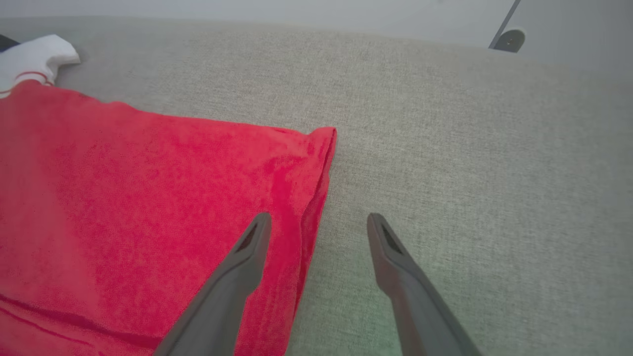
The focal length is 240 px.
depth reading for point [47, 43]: 23.1 centimeters.
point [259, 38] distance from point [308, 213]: 19.6 centimeters.
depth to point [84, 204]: 16.1 centimeters.
